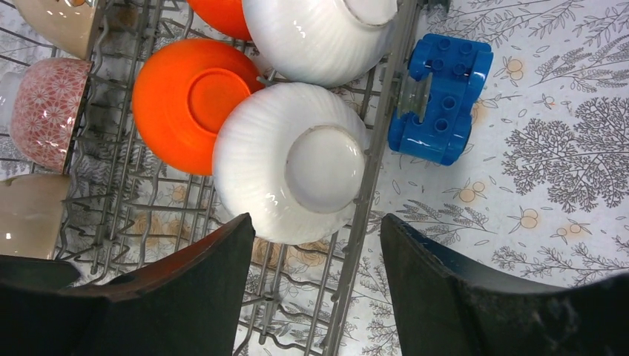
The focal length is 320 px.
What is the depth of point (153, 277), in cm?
7.6
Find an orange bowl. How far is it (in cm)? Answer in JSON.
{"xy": [197, 77], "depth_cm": 21.6}
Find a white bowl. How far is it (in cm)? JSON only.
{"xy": [289, 159], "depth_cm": 18.2}
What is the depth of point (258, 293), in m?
0.295
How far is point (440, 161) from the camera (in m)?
0.240
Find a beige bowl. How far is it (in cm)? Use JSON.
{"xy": [66, 24], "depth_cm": 27.3}
